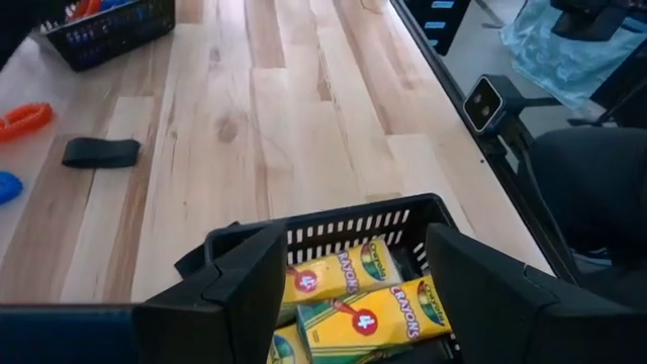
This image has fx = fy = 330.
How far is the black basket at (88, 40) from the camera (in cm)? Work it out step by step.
True span ≈ 13.8 cm
Opposite edges: (49, 50), (175, 18)
Apparent span = √((175 − 49)² + (50 − 18)²) = 130 px
Distance = focal length × true span / apparent span = 330 × 13.8 / 130 = 35.0 cm
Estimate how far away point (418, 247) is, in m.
0.24
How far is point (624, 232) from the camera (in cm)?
67.6
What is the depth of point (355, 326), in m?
0.18
